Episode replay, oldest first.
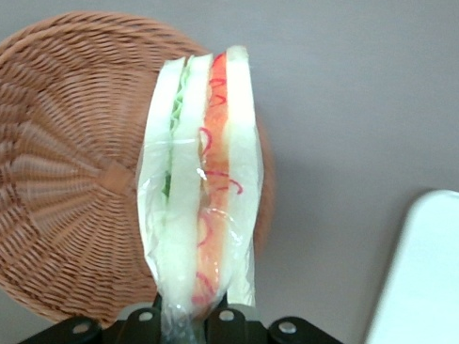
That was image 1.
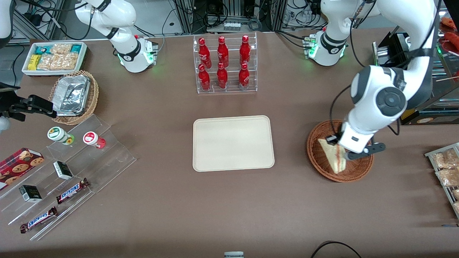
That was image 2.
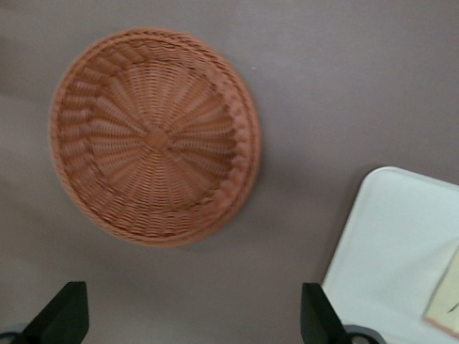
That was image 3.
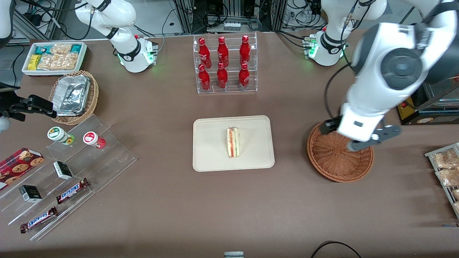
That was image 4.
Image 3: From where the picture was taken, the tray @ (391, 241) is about 20.6 in away.
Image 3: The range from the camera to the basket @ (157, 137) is 20.6 in.
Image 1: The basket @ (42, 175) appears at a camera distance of 14.3 in.
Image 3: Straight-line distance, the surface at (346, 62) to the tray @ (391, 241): 10.2 in.
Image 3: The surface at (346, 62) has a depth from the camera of 19.0 in.
